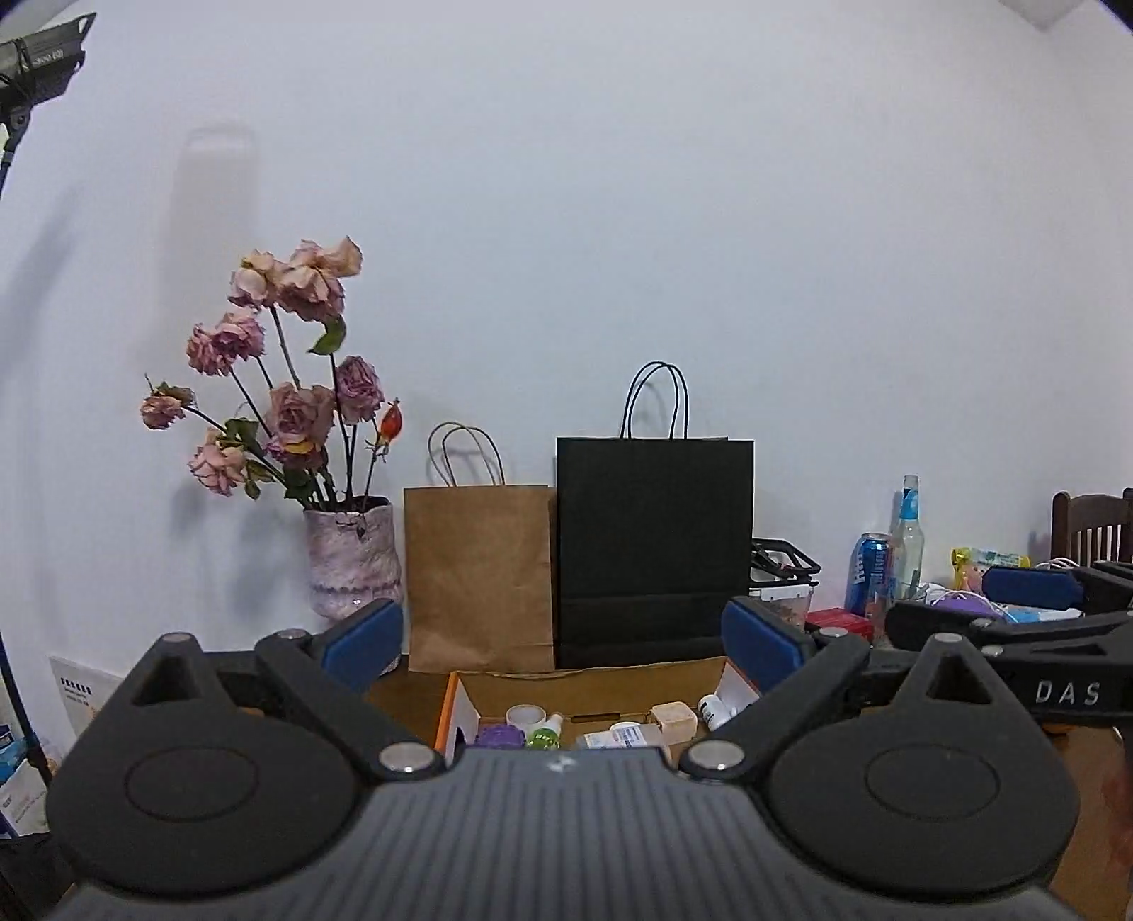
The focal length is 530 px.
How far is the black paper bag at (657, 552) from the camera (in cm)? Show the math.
True size ≈ 25.4 cm
Edge pixels: (557, 551), (750, 553)
Size in the image = √((750 − 557)² + (553 − 551)²) = 193 px
Distance from the camera = focal length × true size ÷ size in the image = 530 × 25.4 ÷ 193 = 69.8 cm
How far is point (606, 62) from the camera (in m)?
0.699
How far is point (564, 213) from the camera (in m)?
0.725
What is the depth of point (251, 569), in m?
0.752
